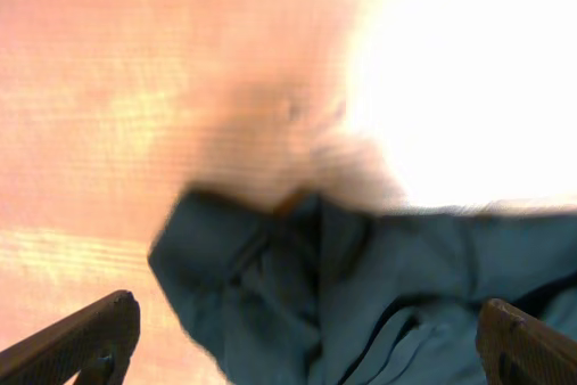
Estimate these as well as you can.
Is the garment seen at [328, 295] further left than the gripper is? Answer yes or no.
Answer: No
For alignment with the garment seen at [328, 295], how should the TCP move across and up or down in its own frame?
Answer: Right by 1.4 cm / down by 12.6 cm
